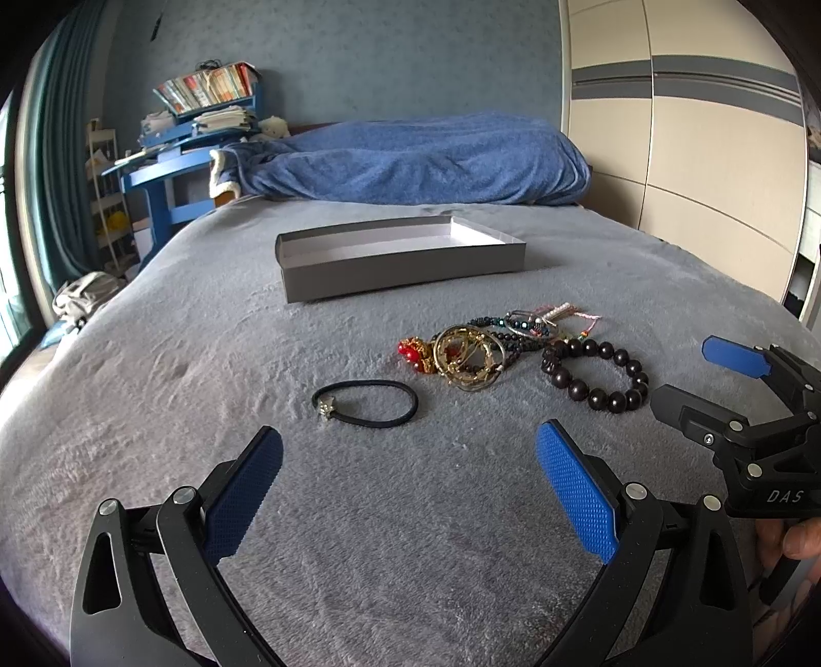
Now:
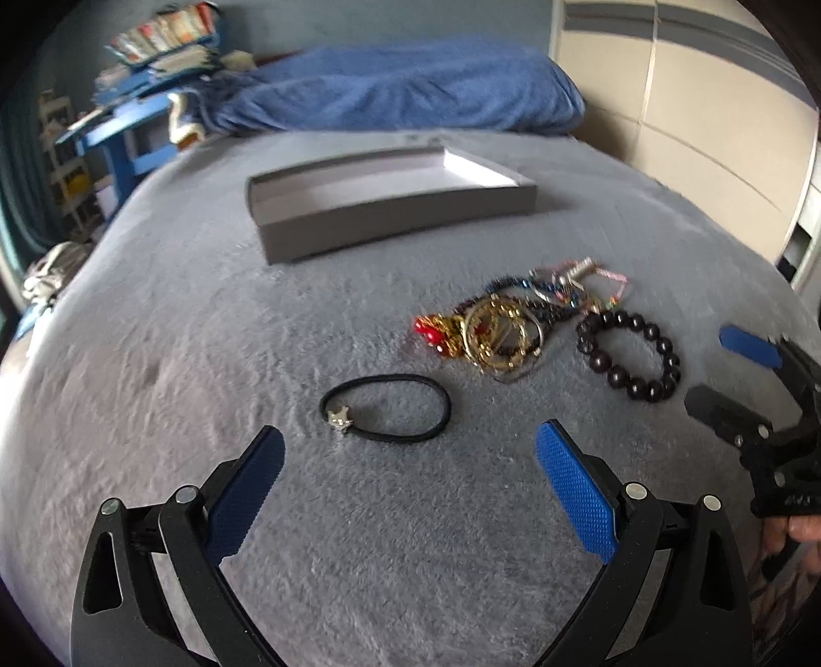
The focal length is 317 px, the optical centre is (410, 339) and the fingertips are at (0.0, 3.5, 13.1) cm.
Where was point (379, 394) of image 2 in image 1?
[362, 394]
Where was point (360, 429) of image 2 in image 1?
[341, 414]
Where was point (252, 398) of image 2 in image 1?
[261, 390]
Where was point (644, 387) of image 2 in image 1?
[605, 398]
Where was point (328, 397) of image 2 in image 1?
[320, 392]
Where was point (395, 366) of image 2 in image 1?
[378, 376]
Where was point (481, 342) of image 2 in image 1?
[450, 360]
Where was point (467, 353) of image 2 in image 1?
[438, 368]
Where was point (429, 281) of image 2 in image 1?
[418, 321]
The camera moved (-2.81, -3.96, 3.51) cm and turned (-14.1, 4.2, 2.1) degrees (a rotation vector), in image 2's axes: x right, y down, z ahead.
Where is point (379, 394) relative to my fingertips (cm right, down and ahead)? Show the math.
In image 1: (362, 394)
Lens distortion: small
Corrected for the turn = (362, 394) rotated by (14.1, -4.2, -2.1) degrees = (339, 318)
Disparity in y = 318 - 394 = -76 px
Pixels from centre = 318 - 339 = -21 px
Depth = (focal length * move down - pixels from centre * move ahead) / disparity = (317 * (-3.96) - (-21) * 3.51) / (-76) = (-1255.32 - (-73.71)) / (-76) = -1181.61 / (-76) = 15.5 cm
Right of the camera = (x - centre x) * depth / focal length = (379 - 410) * 15.5 / 317 = -1.5 cm
Down from the camera = (y - centre y) * depth / focal length = (394 - 339) * 15.5 / 317 = 2.7 cm
Offset = (right, down, depth) - fingertips = (-1.5, 2.7, 15.5) - (0.0, 3.5, 13.1) = (-1.5, -0.8, 2.4) cm
Between the fingers? no
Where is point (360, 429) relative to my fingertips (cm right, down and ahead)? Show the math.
In image 1: (341, 414)
Lens distortion: small
Corrected for the turn = (341, 414) rotated by (14.1, -4.2, -2.1) degrees = (320, 338)
Disparity in y = 338 - 429 = -91 px
Pixels from centre = 338 - 339 = -1 px
Depth = (focal length * move down - pixels from centre * move ahead) / disparity = (317 * (-3.96) - (-1) * 3.51) / (-91) = (-1255.32 - (-3.51)) / (-91) = -1251.81 / (-91) = 13.8 cm
Right of the camera ≈ -2.3 cm
Down from the camera ≈ 4.1 cm
Offset = (right, down, depth) - fingertips = (-2.3, 4.1, 13.8) - (0.0, 3.5, 13.1) = (-2.3, 0.6, 0.7) cm
Between the fingers? maybe
